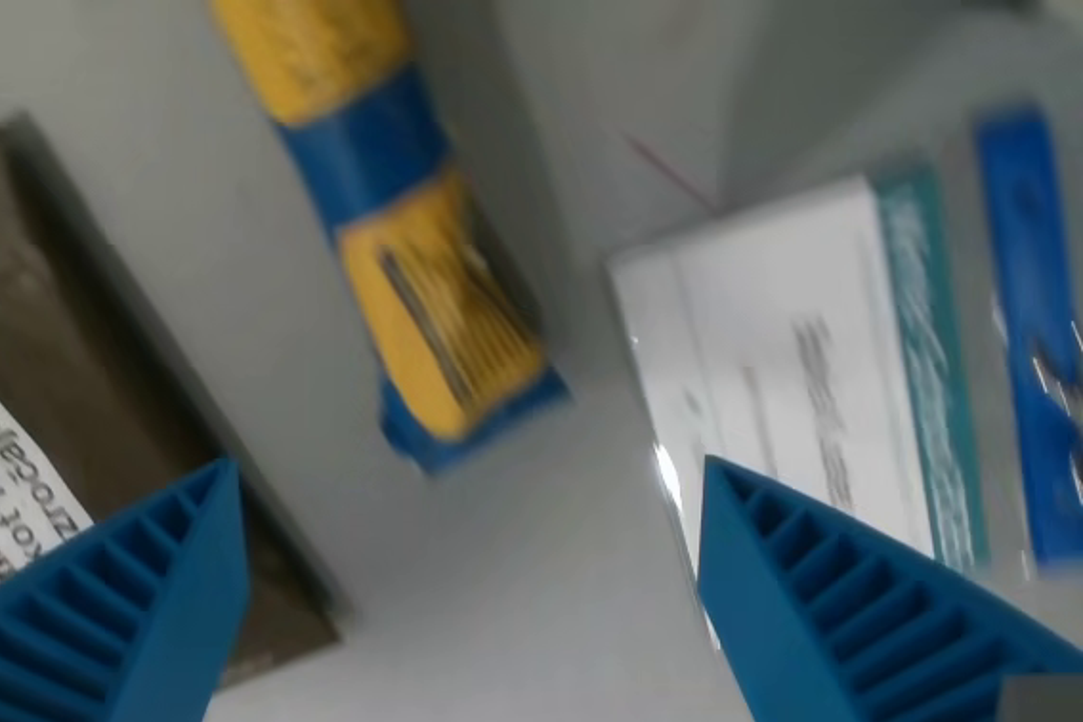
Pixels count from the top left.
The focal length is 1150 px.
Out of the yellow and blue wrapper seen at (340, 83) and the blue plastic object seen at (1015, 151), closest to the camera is the yellow and blue wrapper.
